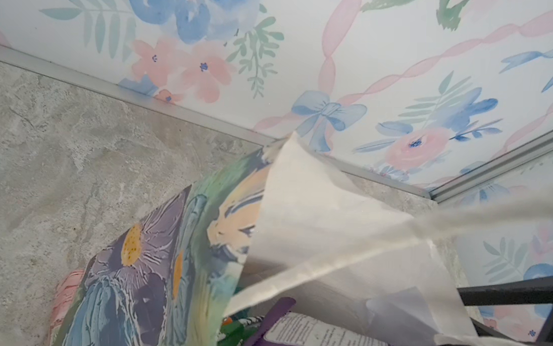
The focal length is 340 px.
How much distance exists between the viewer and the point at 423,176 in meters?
0.910

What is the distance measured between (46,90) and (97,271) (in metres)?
0.279

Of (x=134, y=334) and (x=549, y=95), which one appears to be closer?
(x=134, y=334)

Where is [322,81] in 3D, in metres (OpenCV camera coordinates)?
(0.063, -0.126, 0.567)

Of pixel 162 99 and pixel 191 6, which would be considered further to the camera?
pixel 162 99

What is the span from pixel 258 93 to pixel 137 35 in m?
0.198

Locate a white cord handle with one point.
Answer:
(518, 206)

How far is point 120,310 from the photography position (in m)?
0.141

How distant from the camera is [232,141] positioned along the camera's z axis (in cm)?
53.2

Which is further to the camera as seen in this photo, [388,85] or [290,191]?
[388,85]

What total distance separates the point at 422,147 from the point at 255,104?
1.356 ft

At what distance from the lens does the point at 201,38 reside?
0.444m

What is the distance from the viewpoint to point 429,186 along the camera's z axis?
3.165ft

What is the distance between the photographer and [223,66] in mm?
487

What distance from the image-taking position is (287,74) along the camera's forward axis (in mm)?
533

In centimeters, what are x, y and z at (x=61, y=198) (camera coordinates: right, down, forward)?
(-22.0, 2.3, 31.2)

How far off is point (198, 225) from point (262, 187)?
2.5 centimetres

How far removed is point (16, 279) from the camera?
0.252 m
